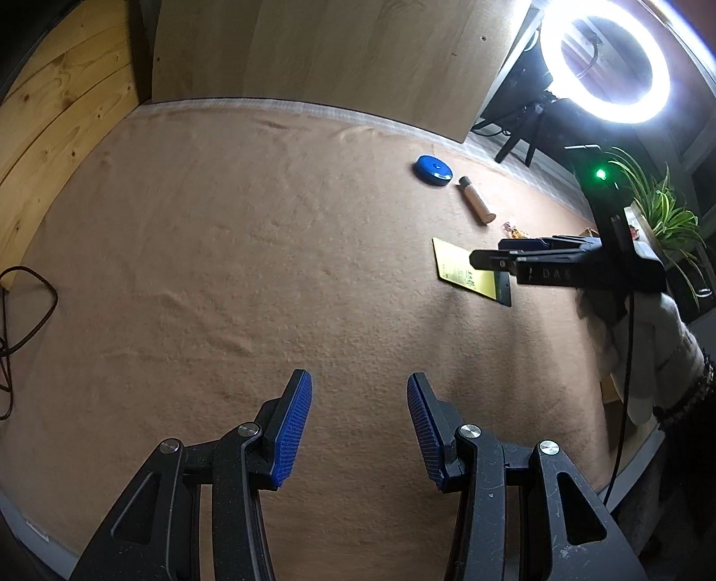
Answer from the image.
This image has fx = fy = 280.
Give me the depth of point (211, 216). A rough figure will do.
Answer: Around 0.21 m
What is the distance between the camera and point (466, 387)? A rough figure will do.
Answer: Around 0.20 m
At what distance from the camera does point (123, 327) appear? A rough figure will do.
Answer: Around 0.15 m
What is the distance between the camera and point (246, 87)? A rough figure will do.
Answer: Around 0.30 m
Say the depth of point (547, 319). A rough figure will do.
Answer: Around 0.27 m
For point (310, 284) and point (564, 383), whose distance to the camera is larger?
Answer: Point (564, 383)
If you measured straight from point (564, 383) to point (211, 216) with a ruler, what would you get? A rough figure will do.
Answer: Around 0.39 m
